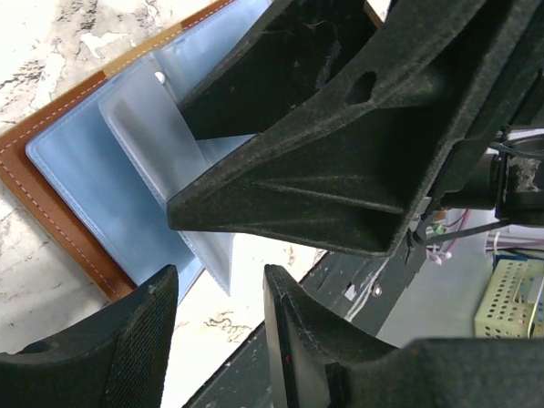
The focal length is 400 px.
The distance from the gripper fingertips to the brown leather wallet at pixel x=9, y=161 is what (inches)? About 3.2 in from the brown leather wallet at pixel x=9, y=161.
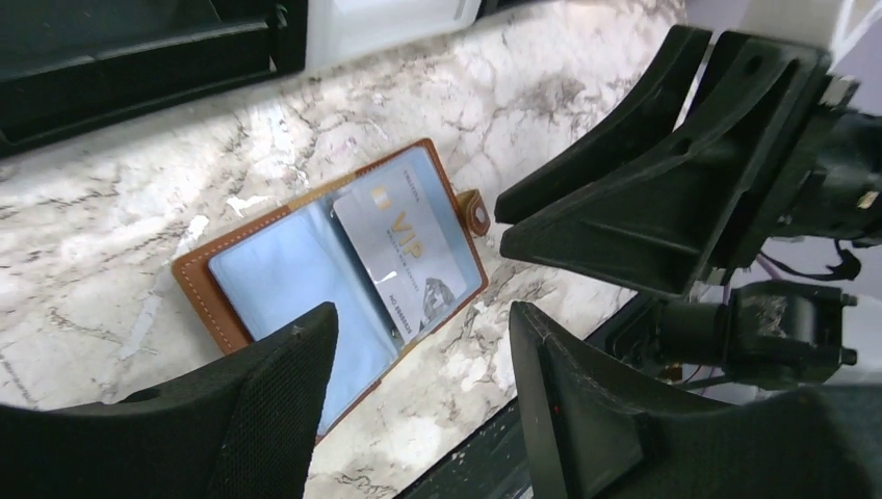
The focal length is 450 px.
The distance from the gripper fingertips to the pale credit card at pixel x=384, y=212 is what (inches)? About 4.0 in from the pale credit card at pixel x=384, y=212.
